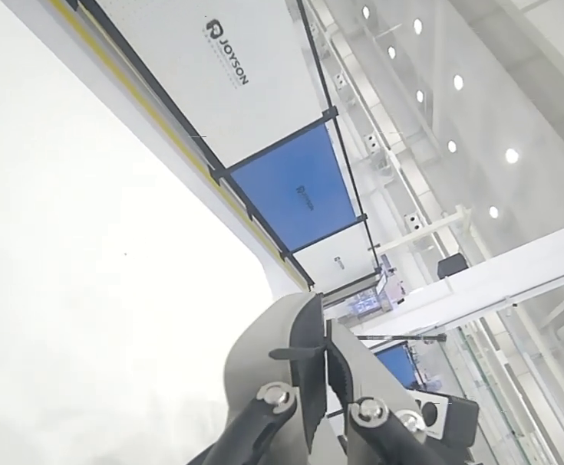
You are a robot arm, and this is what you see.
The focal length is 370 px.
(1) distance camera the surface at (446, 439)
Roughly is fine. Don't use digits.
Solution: Twenty centimetres.
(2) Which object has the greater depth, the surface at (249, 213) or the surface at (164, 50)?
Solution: The surface at (249, 213).
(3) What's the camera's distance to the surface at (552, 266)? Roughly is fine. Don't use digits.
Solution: Two hundred eighty-five centimetres.
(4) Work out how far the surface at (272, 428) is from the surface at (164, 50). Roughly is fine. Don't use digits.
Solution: Two hundred fifteen centimetres.
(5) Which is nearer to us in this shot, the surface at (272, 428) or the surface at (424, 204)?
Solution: The surface at (272, 428).
